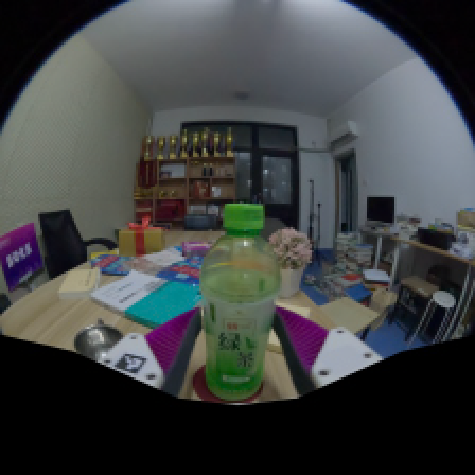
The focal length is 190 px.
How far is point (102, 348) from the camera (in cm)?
14.7
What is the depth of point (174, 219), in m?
3.046
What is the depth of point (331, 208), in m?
3.591
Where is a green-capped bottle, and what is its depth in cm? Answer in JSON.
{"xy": [240, 278], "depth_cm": 10.8}
